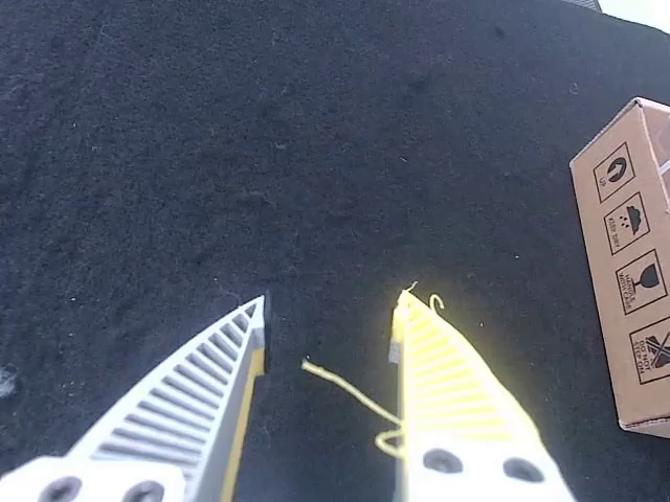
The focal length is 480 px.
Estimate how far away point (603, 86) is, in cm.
33.1
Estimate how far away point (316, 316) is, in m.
0.201
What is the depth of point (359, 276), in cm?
21.5
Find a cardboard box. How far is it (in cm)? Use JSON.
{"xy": [633, 260], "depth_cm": 21.8}
